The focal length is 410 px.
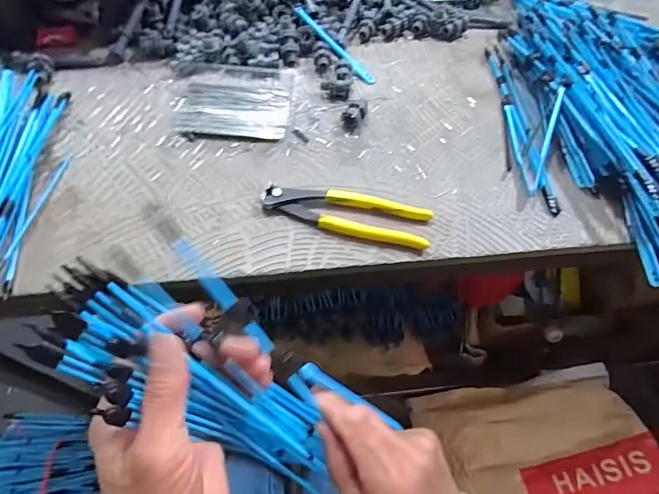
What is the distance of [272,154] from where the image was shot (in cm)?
45.5

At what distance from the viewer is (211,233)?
1.303ft

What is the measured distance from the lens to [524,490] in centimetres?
77.7

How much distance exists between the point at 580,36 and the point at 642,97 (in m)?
0.110

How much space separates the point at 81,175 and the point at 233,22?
26.6cm

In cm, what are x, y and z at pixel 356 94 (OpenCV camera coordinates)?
(3.3, -19.2, 51.5)

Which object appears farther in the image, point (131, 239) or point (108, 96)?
point (108, 96)

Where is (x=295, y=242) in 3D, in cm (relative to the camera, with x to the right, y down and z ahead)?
(-3.2, -0.4, 39.4)

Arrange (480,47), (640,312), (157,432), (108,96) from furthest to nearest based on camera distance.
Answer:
(640,312) > (480,47) > (108,96) > (157,432)

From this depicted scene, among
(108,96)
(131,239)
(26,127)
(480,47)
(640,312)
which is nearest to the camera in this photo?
(131,239)

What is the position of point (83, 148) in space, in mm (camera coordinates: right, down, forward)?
(-262, -105, 449)

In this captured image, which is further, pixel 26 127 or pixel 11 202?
pixel 26 127

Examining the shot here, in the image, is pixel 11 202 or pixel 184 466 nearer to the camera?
pixel 184 466

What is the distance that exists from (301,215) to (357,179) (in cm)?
7.9

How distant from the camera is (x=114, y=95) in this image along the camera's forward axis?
493 mm

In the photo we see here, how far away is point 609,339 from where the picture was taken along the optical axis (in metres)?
0.952

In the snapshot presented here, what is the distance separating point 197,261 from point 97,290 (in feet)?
0.522

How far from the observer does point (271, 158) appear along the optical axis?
452 mm

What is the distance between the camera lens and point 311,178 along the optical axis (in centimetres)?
44.0

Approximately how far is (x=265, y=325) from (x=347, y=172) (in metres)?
0.485

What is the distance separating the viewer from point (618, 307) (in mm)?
928

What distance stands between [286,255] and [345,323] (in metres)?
0.400

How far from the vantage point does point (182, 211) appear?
0.409 metres
